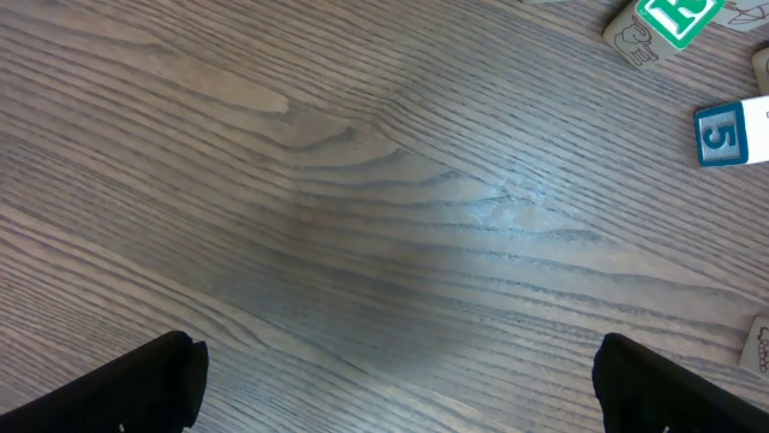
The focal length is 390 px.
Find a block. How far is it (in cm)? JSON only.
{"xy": [733, 124], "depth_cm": 18.2}
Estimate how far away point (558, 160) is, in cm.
21.3
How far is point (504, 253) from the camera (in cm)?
21.7
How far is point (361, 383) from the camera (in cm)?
22.5
